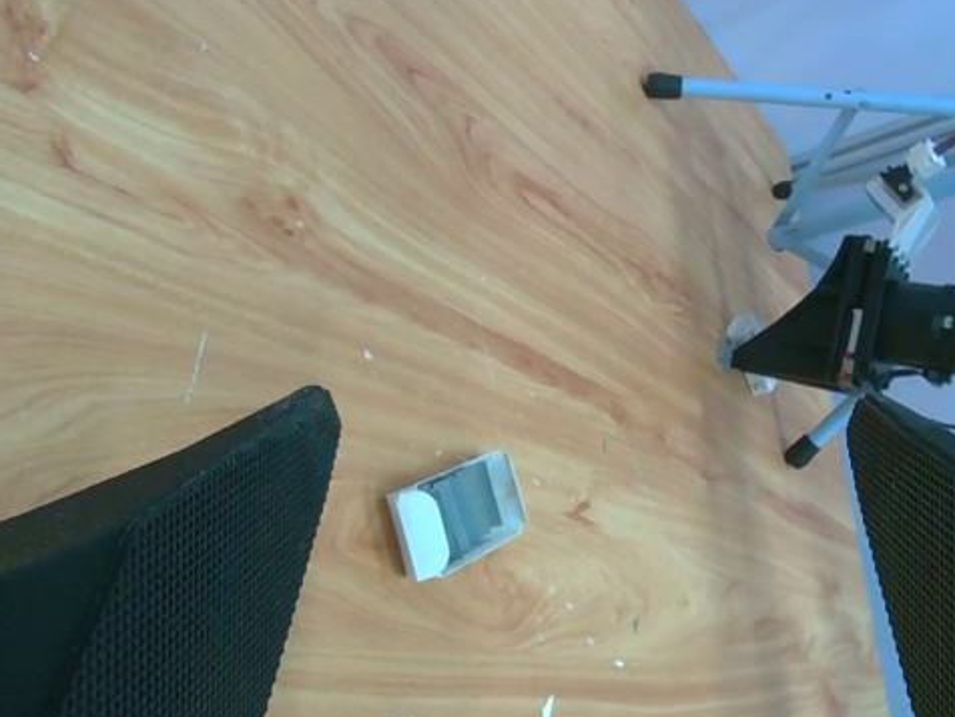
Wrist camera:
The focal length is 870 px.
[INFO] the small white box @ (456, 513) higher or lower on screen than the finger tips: lower
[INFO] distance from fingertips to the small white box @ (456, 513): 17.5 cm
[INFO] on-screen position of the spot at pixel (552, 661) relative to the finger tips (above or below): below
